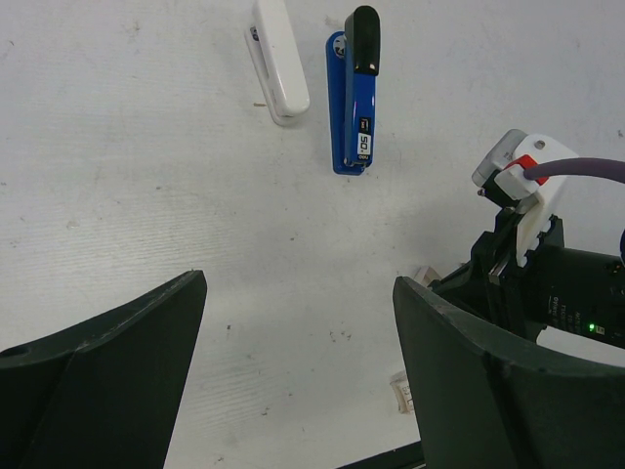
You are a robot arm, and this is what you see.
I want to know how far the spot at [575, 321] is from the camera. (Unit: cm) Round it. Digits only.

24

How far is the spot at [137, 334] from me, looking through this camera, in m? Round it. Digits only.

0.09

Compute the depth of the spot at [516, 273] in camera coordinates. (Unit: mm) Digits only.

256

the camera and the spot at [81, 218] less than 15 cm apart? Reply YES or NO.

NO.

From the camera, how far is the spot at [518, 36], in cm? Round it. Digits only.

50

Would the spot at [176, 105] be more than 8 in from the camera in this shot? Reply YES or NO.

YES.

